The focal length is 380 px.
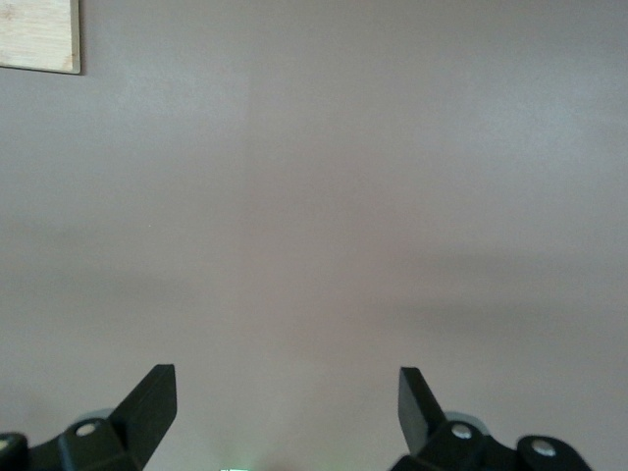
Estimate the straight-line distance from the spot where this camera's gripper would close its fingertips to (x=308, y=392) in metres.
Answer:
0.493

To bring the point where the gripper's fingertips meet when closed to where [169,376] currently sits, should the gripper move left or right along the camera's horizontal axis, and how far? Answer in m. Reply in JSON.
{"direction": "left", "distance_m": 0.046}

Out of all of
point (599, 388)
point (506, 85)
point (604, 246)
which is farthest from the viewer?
point (599, 388)

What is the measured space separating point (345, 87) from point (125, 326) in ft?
1.630

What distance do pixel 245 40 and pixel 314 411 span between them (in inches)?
22.55

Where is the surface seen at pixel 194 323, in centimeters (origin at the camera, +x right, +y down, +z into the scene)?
(-19.2, 13.6, 59.8)

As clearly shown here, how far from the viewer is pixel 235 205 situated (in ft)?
1.828

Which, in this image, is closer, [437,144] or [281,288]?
[437,144]

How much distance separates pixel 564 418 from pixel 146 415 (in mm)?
712

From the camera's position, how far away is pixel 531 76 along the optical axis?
0.508 metres

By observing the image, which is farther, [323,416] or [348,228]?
[323,416]

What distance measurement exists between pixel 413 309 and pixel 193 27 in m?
0.509

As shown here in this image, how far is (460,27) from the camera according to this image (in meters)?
0.498

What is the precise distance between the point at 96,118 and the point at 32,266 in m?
0.256

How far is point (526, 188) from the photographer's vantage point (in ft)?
1.768

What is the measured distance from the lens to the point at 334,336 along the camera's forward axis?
59.5cm

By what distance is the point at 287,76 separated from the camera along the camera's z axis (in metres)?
0.518

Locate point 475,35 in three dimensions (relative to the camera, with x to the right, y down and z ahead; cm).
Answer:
(21.1, -26.7, 49.9)

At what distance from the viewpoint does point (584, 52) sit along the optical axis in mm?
499

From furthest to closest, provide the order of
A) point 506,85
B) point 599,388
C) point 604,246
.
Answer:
point 599,388, point 604,246, point 506,85

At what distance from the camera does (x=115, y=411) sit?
4.56 inches

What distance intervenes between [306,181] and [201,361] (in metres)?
0.336

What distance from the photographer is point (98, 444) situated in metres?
0.102

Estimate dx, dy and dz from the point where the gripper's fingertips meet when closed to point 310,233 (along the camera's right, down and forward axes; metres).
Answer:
(0.002, -0.066, 0.398)

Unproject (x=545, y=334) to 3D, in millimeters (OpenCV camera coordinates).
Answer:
(354, 150, 583)

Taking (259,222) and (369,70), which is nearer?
(369,70)

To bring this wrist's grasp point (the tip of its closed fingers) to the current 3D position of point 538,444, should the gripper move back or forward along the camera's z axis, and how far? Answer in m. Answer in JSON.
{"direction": "back", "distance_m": 0.067}
